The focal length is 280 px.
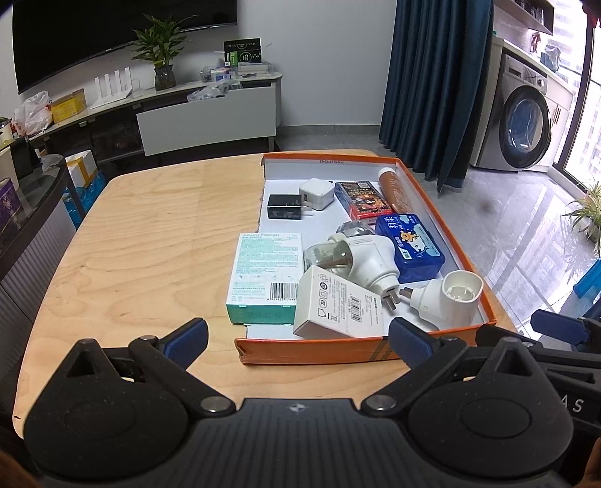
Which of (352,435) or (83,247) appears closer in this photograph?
(352,435)

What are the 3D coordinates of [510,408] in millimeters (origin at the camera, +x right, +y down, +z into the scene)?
(51, 37, 46)

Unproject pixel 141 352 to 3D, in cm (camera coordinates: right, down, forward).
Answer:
(-5.4, 3.3, 8.0)

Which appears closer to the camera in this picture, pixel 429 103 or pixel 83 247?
pixel 83 247

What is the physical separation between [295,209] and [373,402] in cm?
32.0

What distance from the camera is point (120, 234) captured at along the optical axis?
1.170 ft

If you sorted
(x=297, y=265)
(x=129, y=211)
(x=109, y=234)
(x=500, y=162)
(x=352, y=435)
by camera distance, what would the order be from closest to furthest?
(x=352, y=435)
(x=297, y=265)
(x=109, y=234)
(x=129, y=211)
(x=500, y=162)

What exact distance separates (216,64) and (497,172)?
6.387 feet

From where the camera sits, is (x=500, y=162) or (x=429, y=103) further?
(x=500, y=162)

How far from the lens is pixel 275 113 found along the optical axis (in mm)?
1095

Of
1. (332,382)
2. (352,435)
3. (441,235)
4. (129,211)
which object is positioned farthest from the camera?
(129,211)

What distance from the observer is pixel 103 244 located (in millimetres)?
339

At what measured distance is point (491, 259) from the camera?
3.021 feet

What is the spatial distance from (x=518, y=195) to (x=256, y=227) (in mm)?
1799

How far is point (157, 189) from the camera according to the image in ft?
1.470

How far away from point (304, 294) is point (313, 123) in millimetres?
1680

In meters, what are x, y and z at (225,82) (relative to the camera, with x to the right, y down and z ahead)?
(-0.320, -0.754, 1.015)

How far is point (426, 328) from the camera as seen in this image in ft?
0.819

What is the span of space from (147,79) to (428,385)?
172.0 centimetres

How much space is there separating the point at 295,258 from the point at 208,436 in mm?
235

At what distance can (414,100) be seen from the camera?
3.882 ft

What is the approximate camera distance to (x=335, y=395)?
0.673 feet

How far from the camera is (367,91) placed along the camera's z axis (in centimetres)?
152.7
